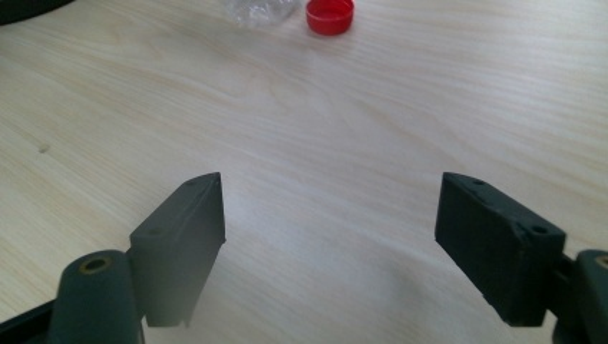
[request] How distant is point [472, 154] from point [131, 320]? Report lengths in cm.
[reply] Around 15.6 cm
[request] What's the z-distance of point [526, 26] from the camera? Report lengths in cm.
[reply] Around 20.3 cm
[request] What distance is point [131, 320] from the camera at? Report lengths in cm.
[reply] Around 4.9 cm
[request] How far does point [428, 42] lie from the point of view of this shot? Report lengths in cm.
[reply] Around 20.1 cm
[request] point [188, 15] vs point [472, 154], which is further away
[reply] Point [188, 15]
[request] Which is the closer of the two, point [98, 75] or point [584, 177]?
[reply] Point [584, 177]
